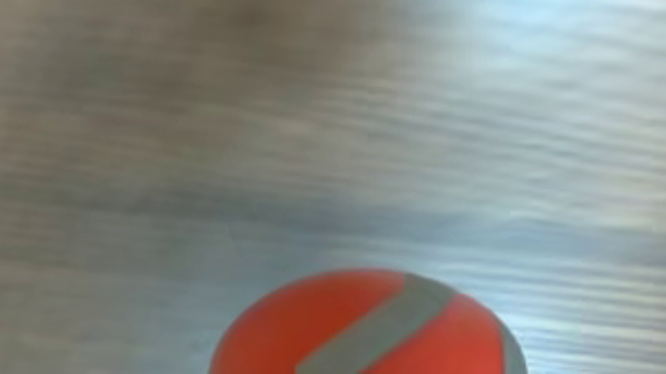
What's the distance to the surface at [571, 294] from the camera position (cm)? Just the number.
19
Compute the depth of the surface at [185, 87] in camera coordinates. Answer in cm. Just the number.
18
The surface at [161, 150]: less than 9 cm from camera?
No.
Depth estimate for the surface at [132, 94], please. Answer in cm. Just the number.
18
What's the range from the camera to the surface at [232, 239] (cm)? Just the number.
19
